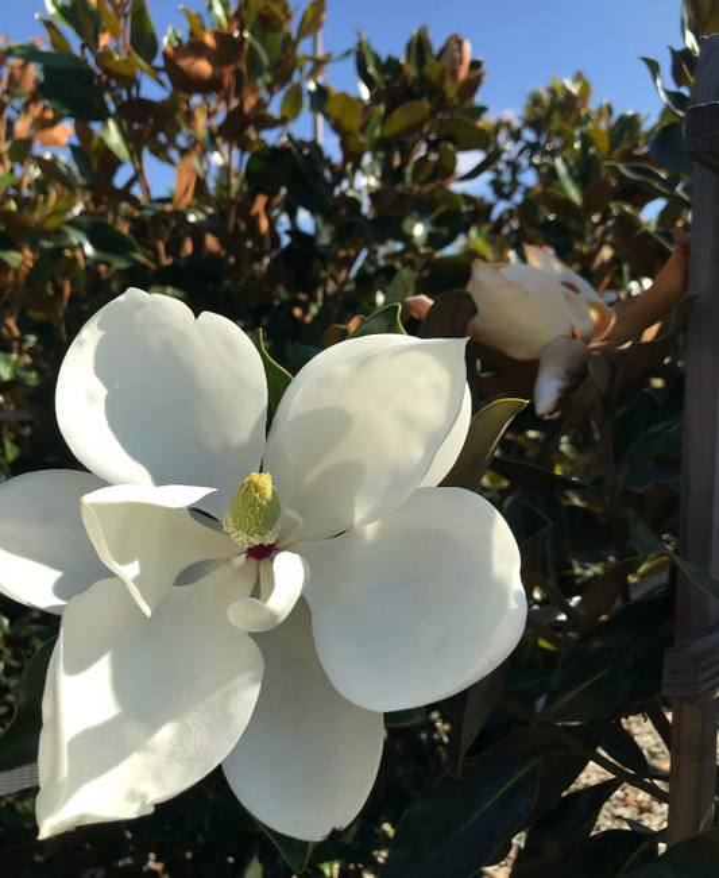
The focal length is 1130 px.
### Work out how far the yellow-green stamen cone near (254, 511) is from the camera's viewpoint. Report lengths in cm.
52.1 centimeters or so.

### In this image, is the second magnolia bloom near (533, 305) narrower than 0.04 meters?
No.

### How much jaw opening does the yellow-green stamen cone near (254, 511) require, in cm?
Looks like 2.4 centimeters.

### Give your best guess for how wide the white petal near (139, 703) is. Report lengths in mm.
I'd say 86 millimeters.

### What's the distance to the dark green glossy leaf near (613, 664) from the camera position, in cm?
Looks like 66.3 centimeters.

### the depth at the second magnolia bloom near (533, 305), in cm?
That's 68.5 centimeters.

